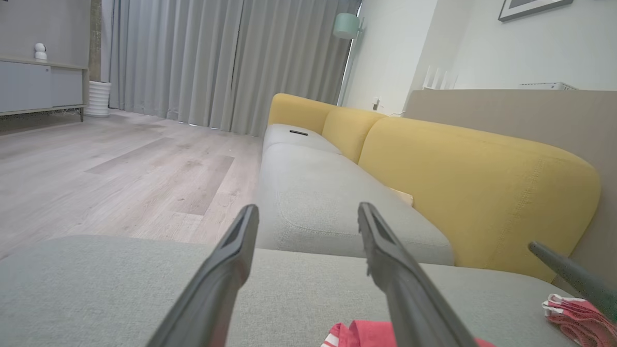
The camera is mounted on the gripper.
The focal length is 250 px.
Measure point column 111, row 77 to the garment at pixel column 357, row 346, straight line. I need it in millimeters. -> Approximately 4161 mm.
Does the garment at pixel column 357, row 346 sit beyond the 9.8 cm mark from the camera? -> Yep.
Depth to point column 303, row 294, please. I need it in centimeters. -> Approximately 33.5 cm.
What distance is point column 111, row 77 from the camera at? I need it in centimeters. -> Approximately 319.8 cm.
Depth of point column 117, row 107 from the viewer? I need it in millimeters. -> Approximately 3303 mm.
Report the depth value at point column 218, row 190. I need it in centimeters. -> Approximately 155.3 cm.
